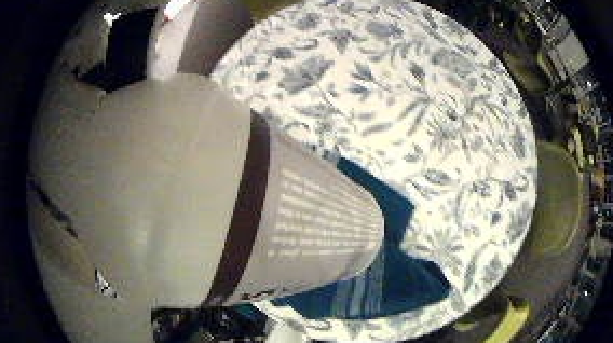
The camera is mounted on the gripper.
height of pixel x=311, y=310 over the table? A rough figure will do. 3 inches
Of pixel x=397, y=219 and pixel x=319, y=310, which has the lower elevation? pixel x=397, y=219
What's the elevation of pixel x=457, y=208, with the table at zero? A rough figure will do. 0 inches
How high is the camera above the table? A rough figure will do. 11 inches
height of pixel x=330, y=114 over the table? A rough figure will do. 0 inches
